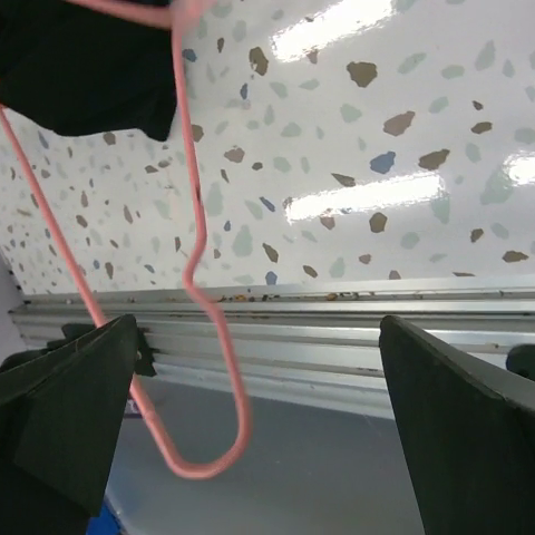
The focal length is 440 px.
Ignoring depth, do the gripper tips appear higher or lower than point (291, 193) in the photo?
lower
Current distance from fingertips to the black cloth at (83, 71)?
0.237 m
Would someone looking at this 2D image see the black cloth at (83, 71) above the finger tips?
yes
